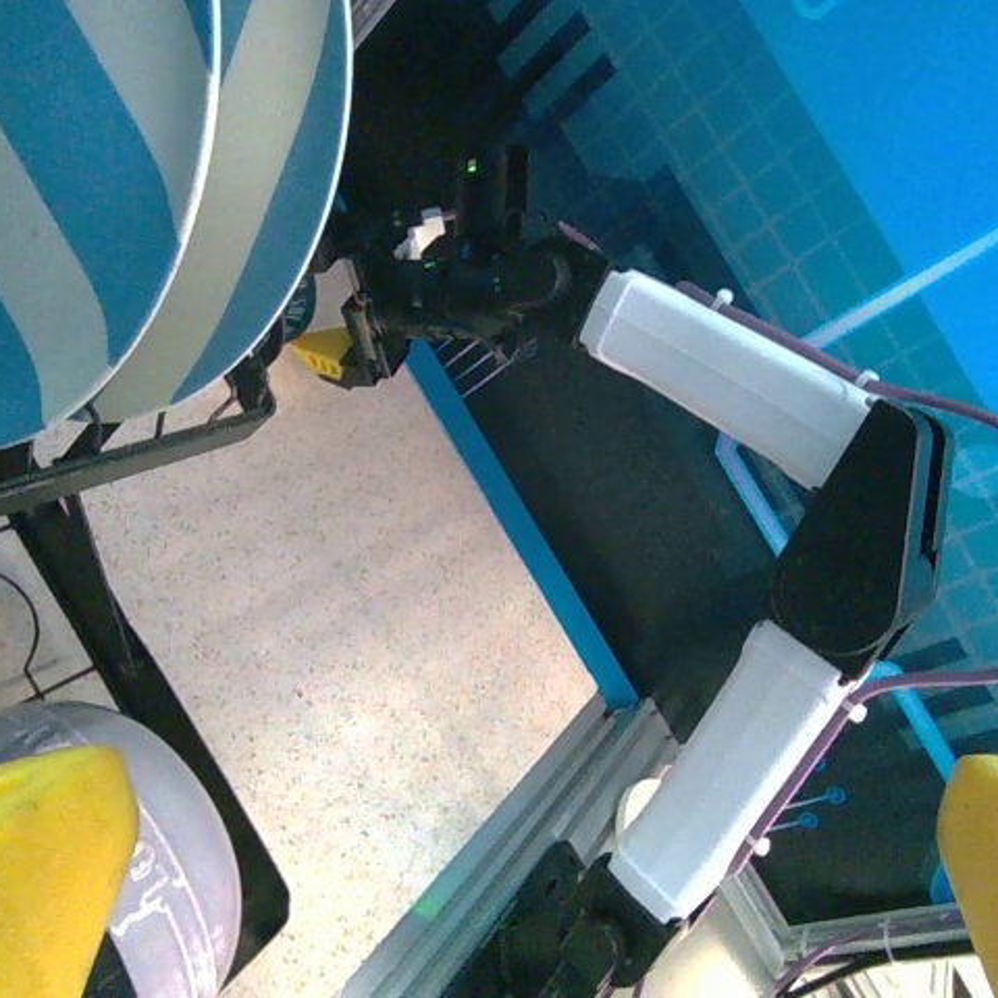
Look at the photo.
If a marble started at the blue-and-white striped plate at pixel (283, 109) and rolled straight toward the right edge of the photo, would it cross the photo's centre line? Yes
Were the dish rack at pixel (25, 497) exchanged with an item placed at the very middle of the picture, in which direction, left or right, would the dish rack at pixel (25, 497) be carried? Right
Where should a robot be, right or left of the dish rack at pixel (25, 497), to push it away from the side edge of the picture it's nearest? Left
